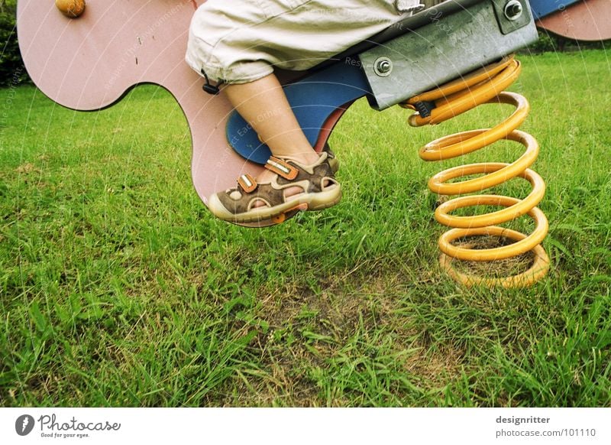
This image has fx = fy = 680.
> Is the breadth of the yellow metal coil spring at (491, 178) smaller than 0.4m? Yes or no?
yes
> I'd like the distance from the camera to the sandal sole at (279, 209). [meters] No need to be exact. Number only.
0.98
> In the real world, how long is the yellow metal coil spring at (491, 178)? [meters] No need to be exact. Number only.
0.32
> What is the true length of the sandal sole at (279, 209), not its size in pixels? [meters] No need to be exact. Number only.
0.18
